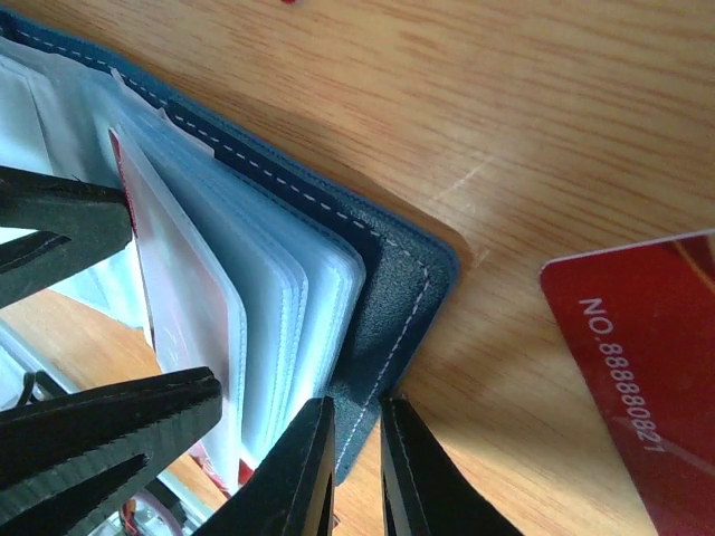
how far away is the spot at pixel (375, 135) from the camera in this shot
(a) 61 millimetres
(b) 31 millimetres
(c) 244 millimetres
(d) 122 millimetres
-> a
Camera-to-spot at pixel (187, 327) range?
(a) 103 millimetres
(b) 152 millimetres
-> a
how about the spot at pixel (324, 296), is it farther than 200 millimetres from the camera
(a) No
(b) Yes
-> a
